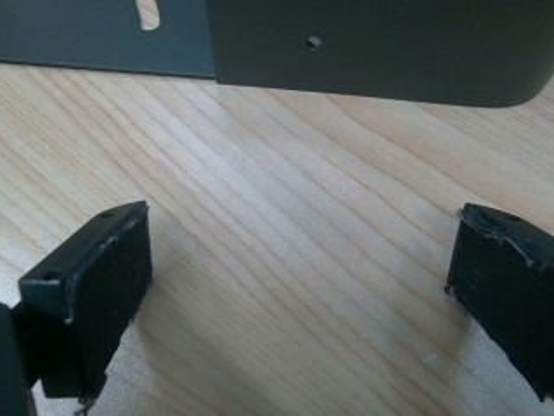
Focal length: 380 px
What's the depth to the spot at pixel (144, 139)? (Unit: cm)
approx. 12.1cm
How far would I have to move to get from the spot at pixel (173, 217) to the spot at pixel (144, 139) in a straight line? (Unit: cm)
approx. 3.1cm
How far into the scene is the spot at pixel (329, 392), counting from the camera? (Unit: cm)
approx. 8.9cm
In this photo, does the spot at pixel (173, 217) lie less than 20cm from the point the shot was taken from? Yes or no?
yes
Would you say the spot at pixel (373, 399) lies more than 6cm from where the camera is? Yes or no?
yes
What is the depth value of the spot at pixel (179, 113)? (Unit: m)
approx. 0.127m
